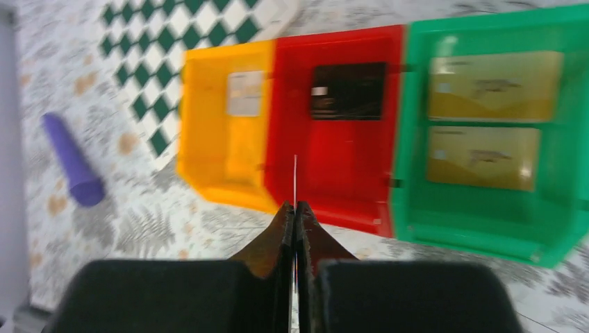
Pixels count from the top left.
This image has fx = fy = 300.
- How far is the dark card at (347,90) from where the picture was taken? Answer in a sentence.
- Looking through the camera, the dark card at (347,90) is about 30.7 centimeters away.
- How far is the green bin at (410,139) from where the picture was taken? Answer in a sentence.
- Looking through the camera, the green bin at (410,139) is about 23.0 centimeters away.
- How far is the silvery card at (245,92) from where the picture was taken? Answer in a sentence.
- Looking through the camera, the silvery card at (245,92) is about 37.8 centimeters away.
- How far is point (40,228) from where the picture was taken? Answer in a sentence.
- Looking through the camera, point (40,228) is about 65.9 centimeters away.
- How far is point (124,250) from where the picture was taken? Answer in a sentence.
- Looking through the camera, point (124,250) is about 52.2 centimeters away.
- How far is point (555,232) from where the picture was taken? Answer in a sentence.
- Looking through the camera, point (555,232) is about 21.0 centimeters away.
